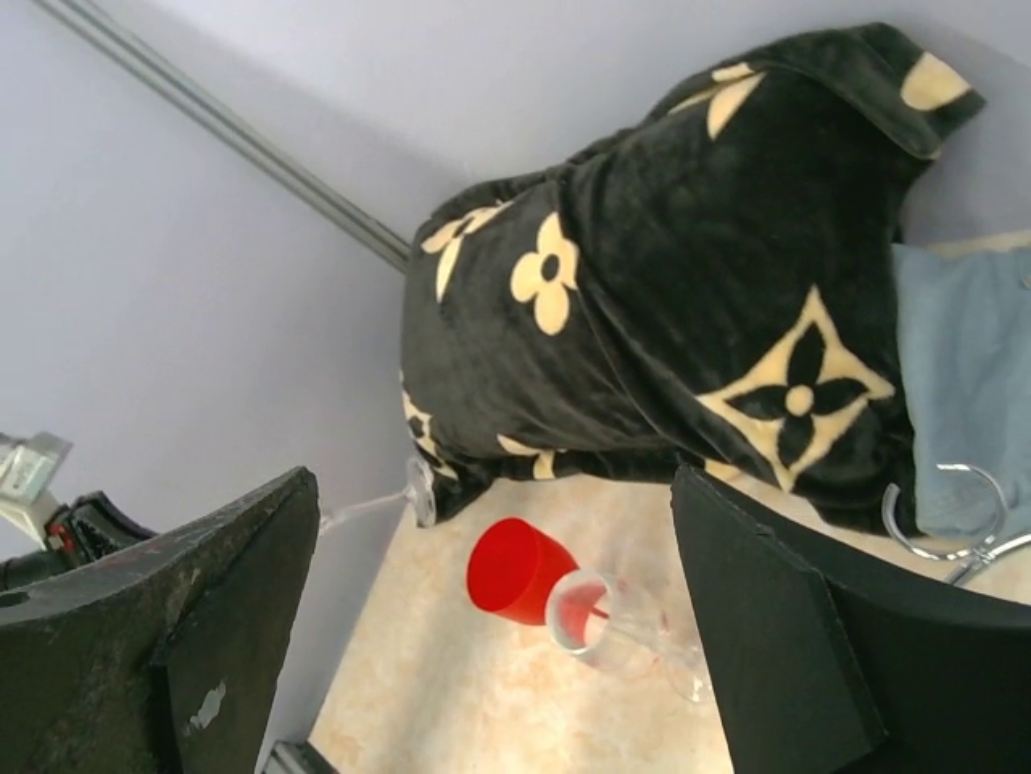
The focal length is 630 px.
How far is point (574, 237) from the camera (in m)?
0.552
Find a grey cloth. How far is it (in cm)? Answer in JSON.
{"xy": [964, 310], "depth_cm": 47.5}
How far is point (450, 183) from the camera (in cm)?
82.3
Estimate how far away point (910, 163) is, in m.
0.464
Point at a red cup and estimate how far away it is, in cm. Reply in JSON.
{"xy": [517, 563], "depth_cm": 52.5}
